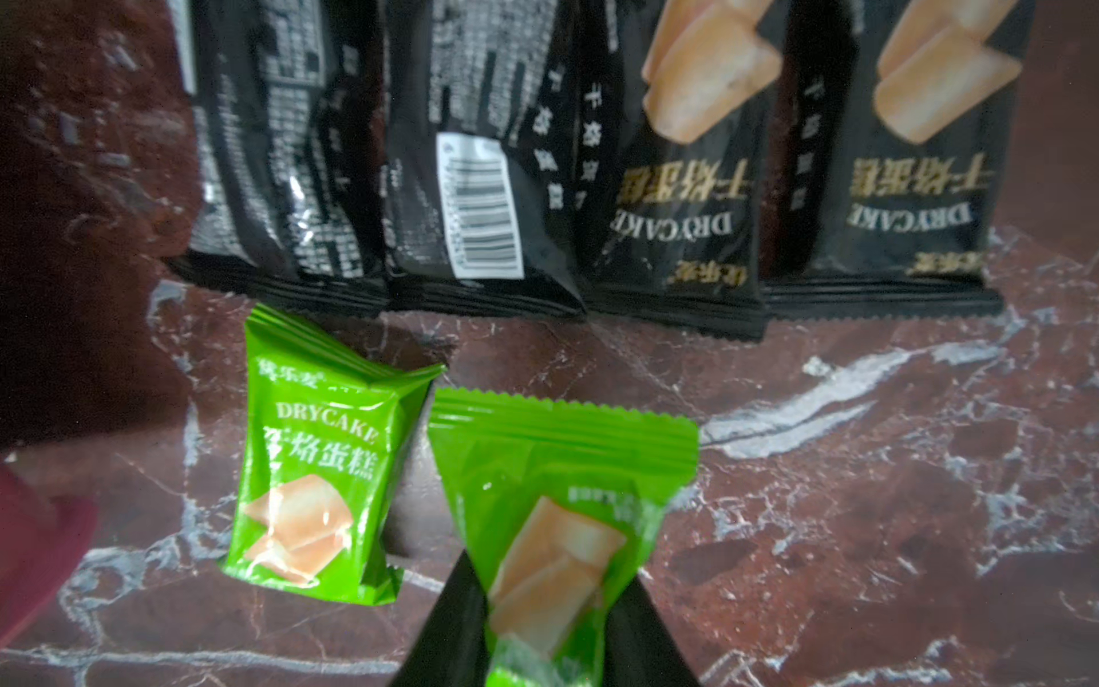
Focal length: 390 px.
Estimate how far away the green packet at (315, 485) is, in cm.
10.5
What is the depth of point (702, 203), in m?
0.08
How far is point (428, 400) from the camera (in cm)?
11.7
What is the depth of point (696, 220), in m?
0.08
